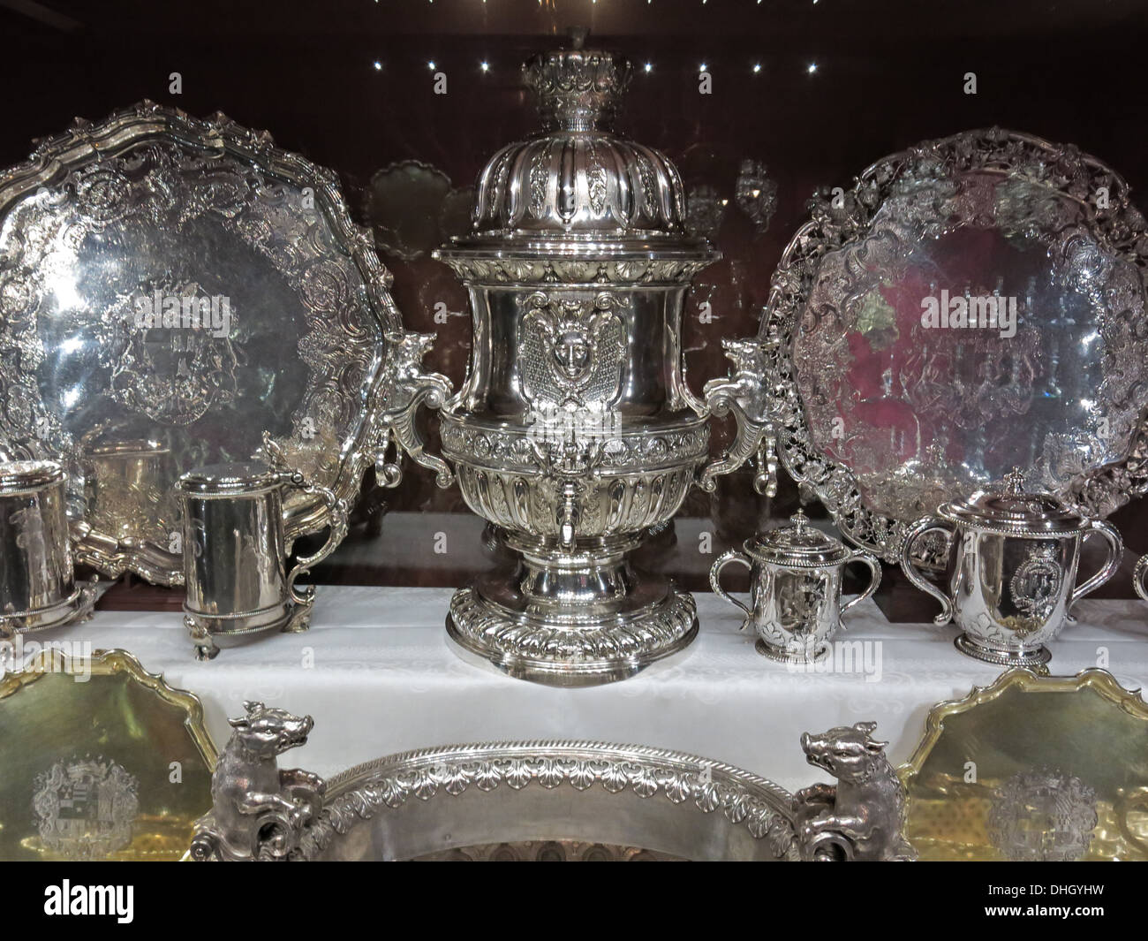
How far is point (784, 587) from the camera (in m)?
1.192
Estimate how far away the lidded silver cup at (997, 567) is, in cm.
116.5
